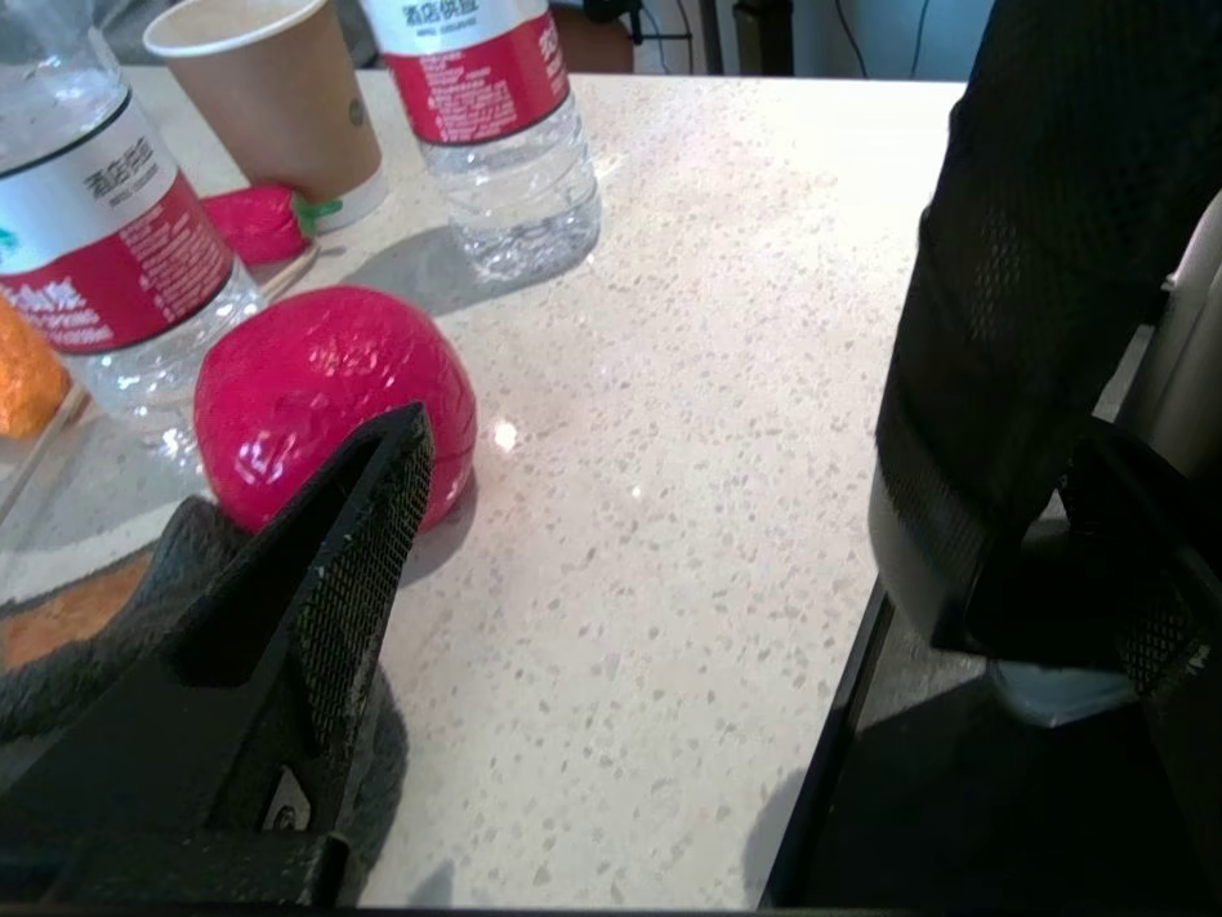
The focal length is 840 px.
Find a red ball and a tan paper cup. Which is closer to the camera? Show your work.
Red ball: pixel (343, 352), depth ≈ 22.3 cm
Tan paper cup: pixel (257, 56), depth ≈ 33.8 cm
Depths: 22.3 < 33.8
Closer: red ball
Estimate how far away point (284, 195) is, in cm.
37.2
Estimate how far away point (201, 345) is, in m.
0.269
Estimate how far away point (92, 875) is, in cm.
5.8
